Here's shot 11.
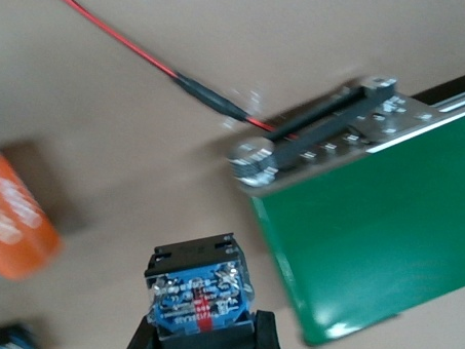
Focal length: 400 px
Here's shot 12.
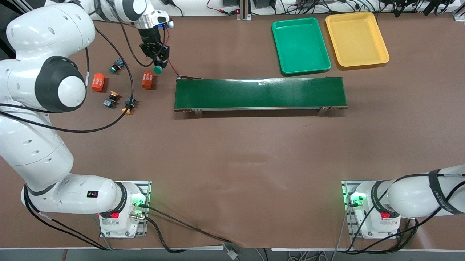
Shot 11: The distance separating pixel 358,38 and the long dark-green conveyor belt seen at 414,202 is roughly 4.8 inches.
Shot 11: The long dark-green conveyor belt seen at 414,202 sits 10.6 inches from the camera.
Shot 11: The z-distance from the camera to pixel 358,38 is 11.2 inches.
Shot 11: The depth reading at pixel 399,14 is 11.1 inches.
